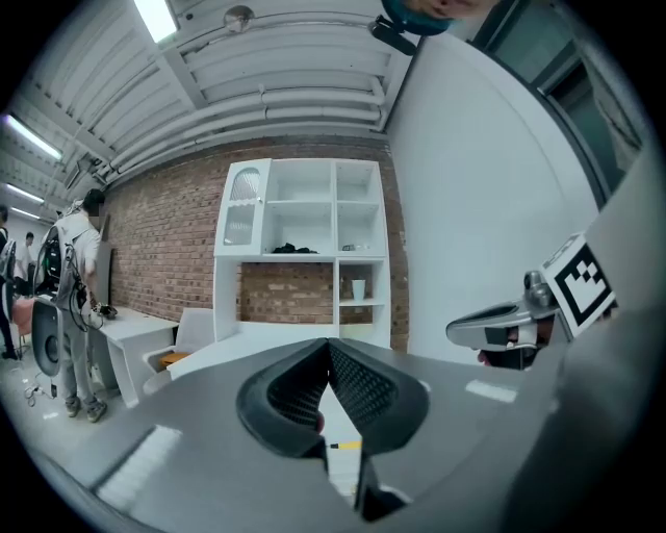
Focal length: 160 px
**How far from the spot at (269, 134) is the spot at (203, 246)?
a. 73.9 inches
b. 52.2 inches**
b.

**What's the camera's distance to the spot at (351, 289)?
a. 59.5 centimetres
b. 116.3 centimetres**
b.

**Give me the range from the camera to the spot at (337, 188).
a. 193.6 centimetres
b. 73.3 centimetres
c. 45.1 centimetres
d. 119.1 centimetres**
d.

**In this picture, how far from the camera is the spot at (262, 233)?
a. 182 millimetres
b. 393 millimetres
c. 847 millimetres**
c.

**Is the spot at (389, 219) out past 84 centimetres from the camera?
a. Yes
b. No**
a.

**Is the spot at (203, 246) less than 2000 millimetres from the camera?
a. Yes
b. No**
a.

